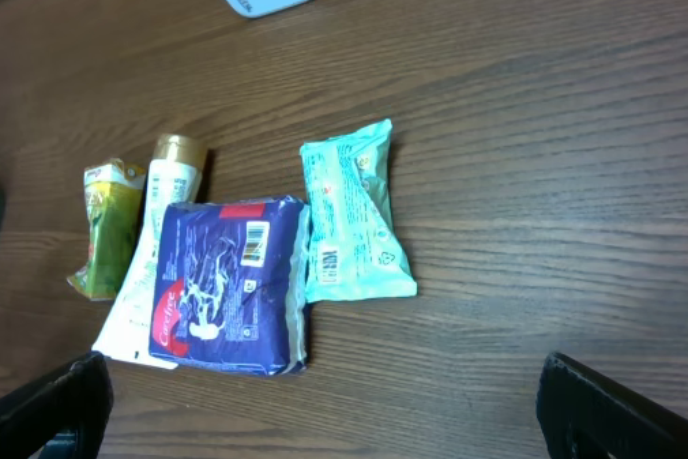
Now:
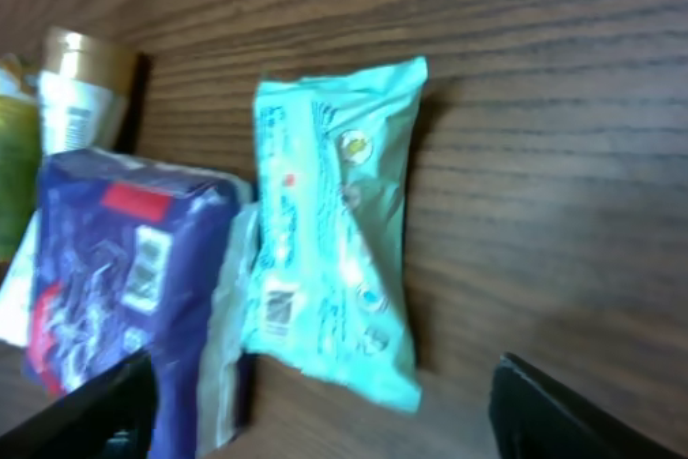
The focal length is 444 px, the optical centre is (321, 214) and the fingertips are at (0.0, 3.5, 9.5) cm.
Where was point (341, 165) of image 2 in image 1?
[358, 171]
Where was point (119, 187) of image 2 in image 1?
[228, 206]
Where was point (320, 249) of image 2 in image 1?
[350, 220]
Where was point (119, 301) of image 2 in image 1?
[237, 267]
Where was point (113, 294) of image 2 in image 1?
[232, 265]
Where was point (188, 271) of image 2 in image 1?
[279, 241]
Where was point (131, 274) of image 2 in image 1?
[244, 249]
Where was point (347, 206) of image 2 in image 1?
[364, 189]
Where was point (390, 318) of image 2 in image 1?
[394, 242]
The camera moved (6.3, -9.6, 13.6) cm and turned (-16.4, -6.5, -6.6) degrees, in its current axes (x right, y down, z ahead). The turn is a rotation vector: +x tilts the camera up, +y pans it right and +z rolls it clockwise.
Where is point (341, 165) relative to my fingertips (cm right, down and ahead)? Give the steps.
In image 1: (358, 171)
Lens distortion: small
With the camera's turn undone = (358, 171) rotated by (16.4, 6.5, 6.6) degrees = (427, 42)
Disparity in y = 42 - 165 = -123 px
Pixels from centre = 42 - 214 = -172 px
Depth = (focal length * move down - pixels from centre * move ahead) / disparity = (444 * (-9.6) - (-172) * 13.6) / (-123) = (-4262.4 - (-2339.2)) / (-123) = -1923.2 / (-123) = 15.6 cm
Right of the camera = (x - centre x) * depth / focal length = (341 - 321) * 15.6 / 444 = 0.7 cm
Down from the camera = (y - centre y) * depth / focal length = (165 - 214) * 15.6 / 444 = -1.7 cm
Offset = (right, down, depth) - fingertips = (0.7, -1.7, 15.6) - (0.0, 3.5, 9.5) = (0.7, -5.2, 6.1) cm
Would the fingertips close on that exact spot? no
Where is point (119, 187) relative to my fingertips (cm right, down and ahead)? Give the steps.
In image 1: (228, 206)
Lens distortion: small
With the camera's turn undone = (228, 206) rotated by (16.4, 6.5, 6.6) degrees = (286, 68)
Disparity in x = 286 - 119 = 167 px
Pixels from centre = 286 - 321 = -35 px
Depth = (focal length * move right - pixels from centre * move ahead) / disparity = (444 * 6.3 - (-35) * 13.6) / 167 = (2797.2 - (-476)) / 167 = 3273.2 / 167 = 19.6 cm
Right of the camera = (x - centre x) * depth / focal length = (119 - 321) * 19.6 / 444 = -8.9 cm
Down from the camera = (y - centre y) * depth / focal length = (187 - 214) * 19.6 / 444 = -1.2 cm
Offset = (right, down, depth) - fingertips = (-8.9, -1.2, 19.6) - (0.0, 3.5, 9.5) = (-8.9, -4.7, 10.1) cm
Would the fingertips close on that exact spot? no
